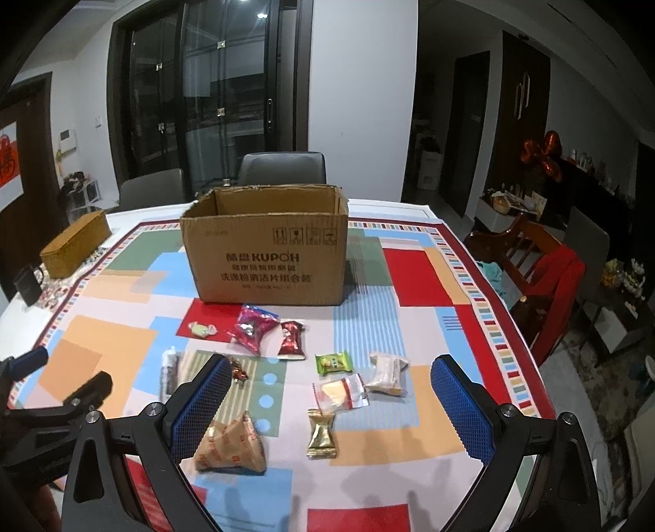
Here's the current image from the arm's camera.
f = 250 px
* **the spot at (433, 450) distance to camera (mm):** 215
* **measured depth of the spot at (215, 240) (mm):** 308
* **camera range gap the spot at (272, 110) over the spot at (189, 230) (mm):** 934
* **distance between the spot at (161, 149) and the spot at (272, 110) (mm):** 938
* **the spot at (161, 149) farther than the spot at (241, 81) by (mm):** 270
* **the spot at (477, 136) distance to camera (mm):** 2091
